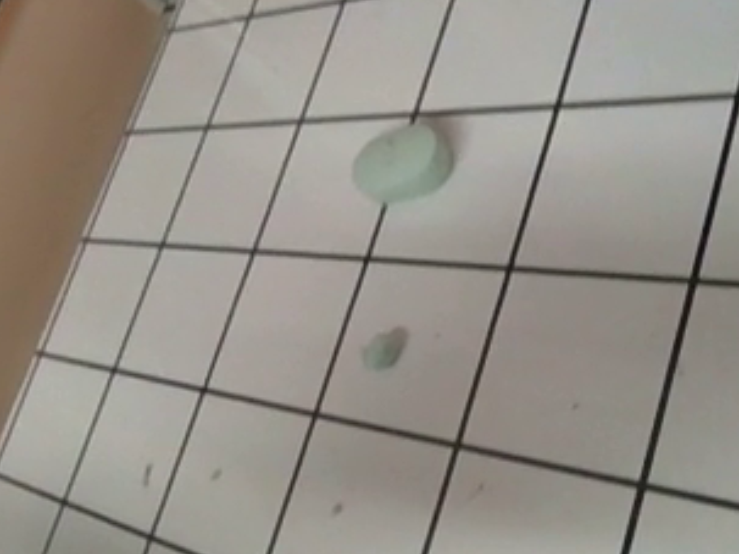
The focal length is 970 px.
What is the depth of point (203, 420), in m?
0.624
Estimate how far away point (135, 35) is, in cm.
91.4
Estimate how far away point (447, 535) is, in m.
0.483
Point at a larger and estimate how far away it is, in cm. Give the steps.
Pixel: (403, 167)
Edge pixels: (353, 176), (455, 150)
Size in the image = sqrt((455 - 353)^2 + (176 - 150)^2) = 105 px
True size: about 6.3 cm
Distance = focal length * true size / size in the image = 970 * 6.3 / 105 = 58.2 cm
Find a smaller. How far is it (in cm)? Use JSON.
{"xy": [386, 350], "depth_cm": 55.1}
